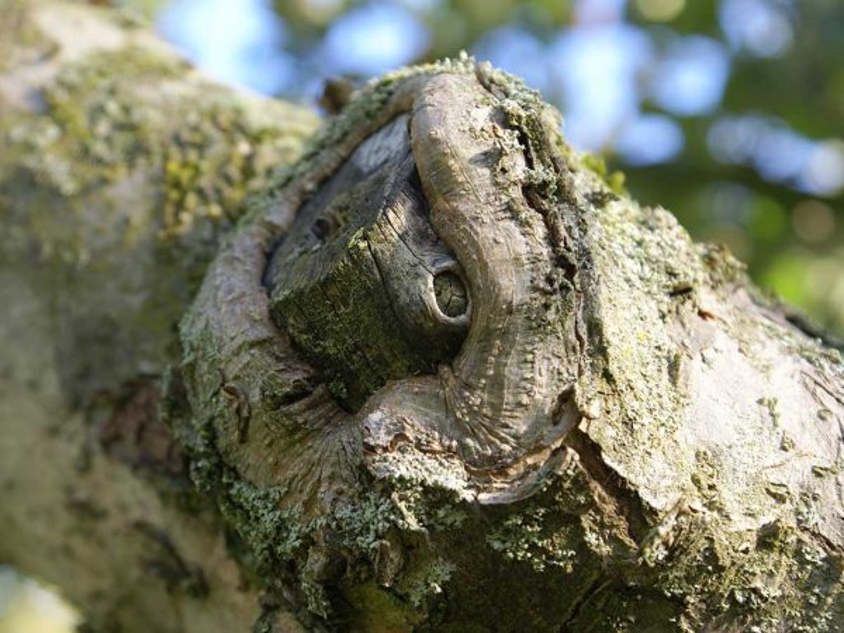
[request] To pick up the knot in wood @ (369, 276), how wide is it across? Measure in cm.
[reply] 4.3 centimetres
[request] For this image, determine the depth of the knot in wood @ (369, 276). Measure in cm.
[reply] 29.9 centimetres
